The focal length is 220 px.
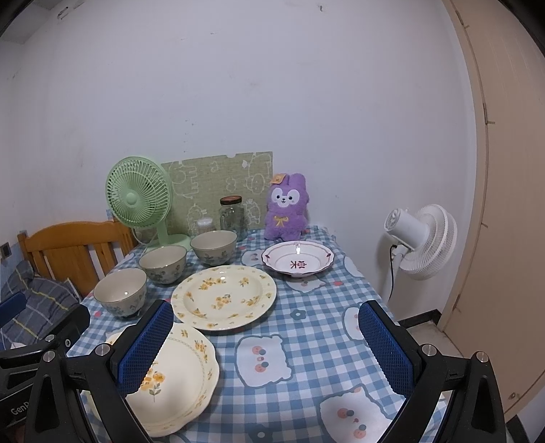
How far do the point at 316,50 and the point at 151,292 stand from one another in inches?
36.40

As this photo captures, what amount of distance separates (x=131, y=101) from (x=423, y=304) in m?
1.748

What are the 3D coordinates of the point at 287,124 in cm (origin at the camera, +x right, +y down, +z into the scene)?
(5.3, -33.1, 70.3)

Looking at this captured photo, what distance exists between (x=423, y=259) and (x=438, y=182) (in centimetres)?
44.6

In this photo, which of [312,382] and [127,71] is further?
[127,71]

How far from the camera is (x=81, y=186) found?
67.4 centimetres

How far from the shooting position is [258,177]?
2.466 feet

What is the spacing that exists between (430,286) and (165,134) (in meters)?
1.474

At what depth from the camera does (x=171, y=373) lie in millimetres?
240

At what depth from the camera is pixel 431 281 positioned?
0.982m

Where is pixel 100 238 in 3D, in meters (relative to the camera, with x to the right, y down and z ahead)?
(-0.715, 0.054, 0.719)

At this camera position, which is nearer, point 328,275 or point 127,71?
point 328,275

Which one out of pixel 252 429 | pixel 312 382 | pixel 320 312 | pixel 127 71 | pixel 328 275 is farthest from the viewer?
pixel 127 71

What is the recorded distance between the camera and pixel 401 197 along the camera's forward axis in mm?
813

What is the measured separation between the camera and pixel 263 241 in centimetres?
71.2

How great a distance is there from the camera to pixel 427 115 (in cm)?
70.9

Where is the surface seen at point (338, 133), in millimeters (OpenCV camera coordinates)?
(233, -315, 724)

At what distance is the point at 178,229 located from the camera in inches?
30.64

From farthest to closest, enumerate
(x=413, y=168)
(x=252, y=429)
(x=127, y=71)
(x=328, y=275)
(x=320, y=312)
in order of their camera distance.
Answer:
(x=413, y=168) → (x=127, y=71) → (x=328, y=275) → (x=320, y=312) → (x=252, y=429)

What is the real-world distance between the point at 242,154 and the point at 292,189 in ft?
0.681

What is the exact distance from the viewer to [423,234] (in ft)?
2.092

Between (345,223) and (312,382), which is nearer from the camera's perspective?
(312,382)

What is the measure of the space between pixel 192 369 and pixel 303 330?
18.8cm
